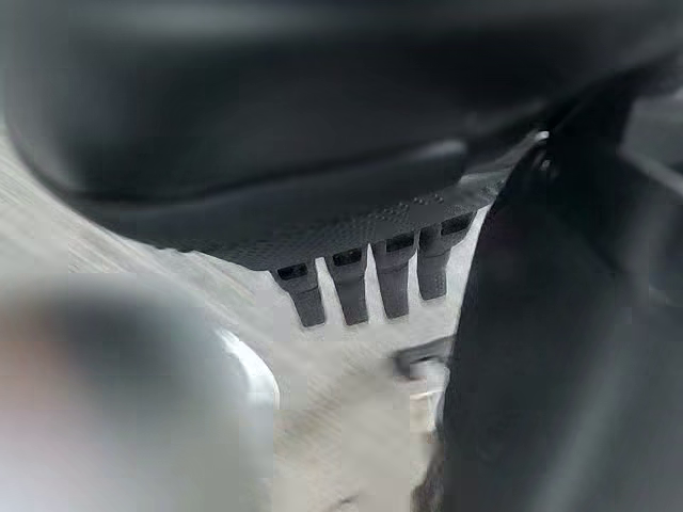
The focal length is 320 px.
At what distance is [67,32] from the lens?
0.117 feet

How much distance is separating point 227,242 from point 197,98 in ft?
0.10

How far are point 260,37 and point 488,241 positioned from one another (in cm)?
5.4

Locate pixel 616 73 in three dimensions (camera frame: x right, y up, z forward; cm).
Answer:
(3.9, 3.0, 4.9)

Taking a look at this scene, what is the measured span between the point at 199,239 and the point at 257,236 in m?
0.01

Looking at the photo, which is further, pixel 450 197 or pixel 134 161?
pixel 450 197

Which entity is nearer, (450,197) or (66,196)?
(66,196)

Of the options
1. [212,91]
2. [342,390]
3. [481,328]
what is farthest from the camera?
[342,390]

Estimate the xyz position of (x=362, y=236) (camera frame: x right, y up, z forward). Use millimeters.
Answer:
(1, 8, 84)

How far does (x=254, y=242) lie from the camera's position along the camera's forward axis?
0.07 m

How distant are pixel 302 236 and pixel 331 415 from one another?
0.61 m

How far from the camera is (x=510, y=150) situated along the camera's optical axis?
59 mm

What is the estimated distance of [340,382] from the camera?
604 mm

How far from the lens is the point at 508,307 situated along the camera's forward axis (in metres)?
0.06

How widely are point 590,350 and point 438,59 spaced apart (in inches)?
1.90

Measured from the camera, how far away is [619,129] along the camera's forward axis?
0.05 metres

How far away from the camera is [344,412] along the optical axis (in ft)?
2.02

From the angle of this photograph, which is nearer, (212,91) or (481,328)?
(212,91)

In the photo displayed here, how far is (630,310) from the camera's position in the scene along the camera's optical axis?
0.05m

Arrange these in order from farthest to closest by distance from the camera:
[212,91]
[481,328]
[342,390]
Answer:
[342,390], [481,328], [212,91]

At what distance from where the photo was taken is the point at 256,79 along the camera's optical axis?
42 millimetres

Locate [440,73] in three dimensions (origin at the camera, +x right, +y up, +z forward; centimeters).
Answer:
(1.2, 2.7, 4.6)

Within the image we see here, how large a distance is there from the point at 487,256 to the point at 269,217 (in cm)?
4.5
